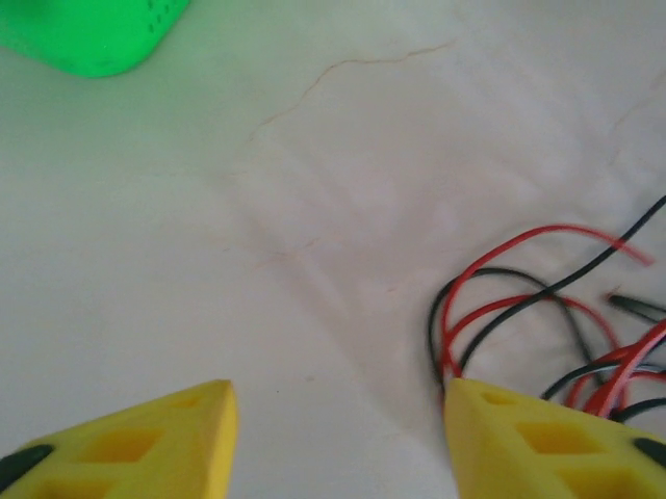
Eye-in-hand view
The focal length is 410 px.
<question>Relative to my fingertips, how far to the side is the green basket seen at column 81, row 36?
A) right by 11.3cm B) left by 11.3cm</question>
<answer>B)</answer>
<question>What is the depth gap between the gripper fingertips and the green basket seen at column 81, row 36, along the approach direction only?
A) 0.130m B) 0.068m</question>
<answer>A)</answer>
